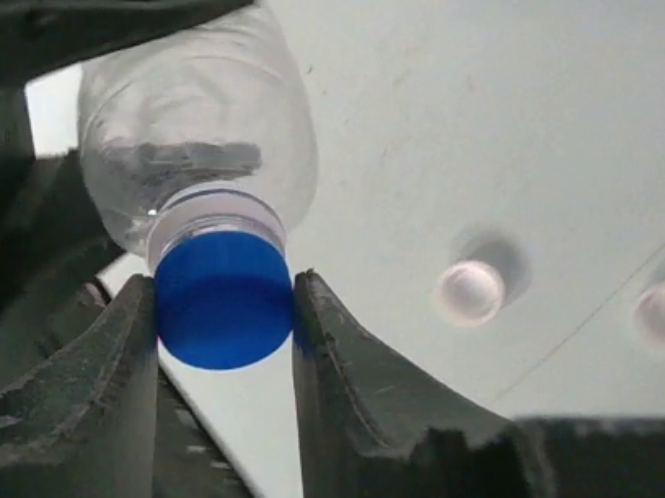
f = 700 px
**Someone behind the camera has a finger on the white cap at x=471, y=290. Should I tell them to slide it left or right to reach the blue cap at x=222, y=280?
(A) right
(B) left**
B

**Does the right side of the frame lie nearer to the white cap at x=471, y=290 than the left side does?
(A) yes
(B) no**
A

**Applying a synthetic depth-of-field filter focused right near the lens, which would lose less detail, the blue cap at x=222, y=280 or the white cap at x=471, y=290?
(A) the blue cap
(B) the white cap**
A

